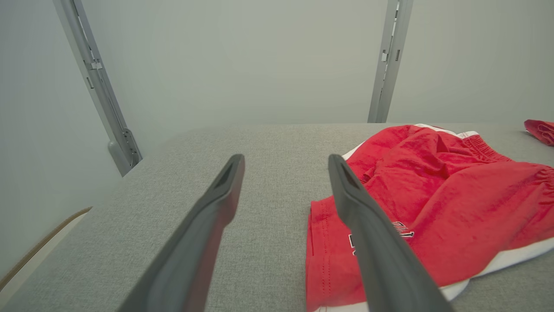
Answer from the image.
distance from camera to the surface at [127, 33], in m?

0.67 meters

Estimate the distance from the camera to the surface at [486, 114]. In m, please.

0.78 meters

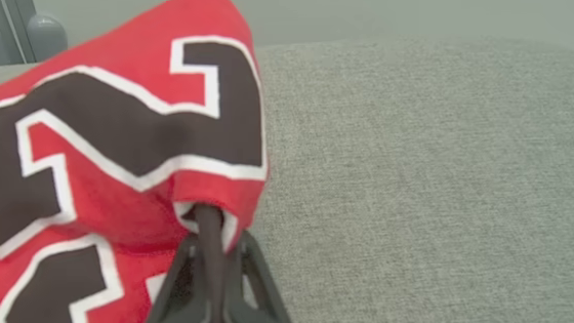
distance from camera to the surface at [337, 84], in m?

0.26 meters

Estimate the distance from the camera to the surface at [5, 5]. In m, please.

0.51 meters

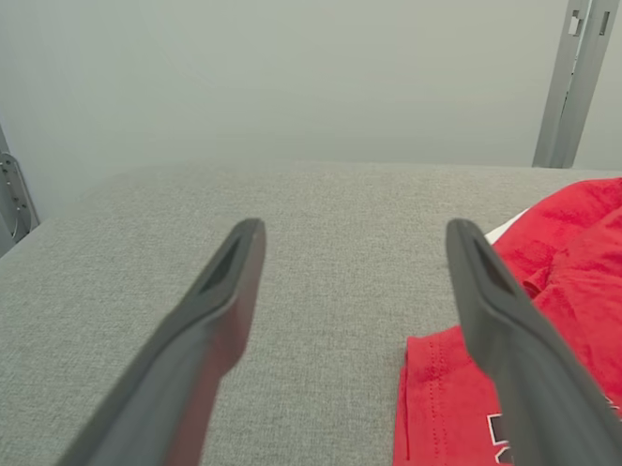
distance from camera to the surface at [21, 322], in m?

0.31 meters

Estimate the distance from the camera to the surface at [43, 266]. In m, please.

0.36 meters

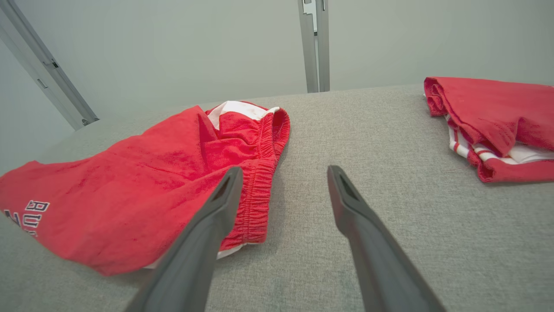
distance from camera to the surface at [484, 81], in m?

0.28 meters

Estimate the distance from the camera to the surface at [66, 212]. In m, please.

0.18 meters

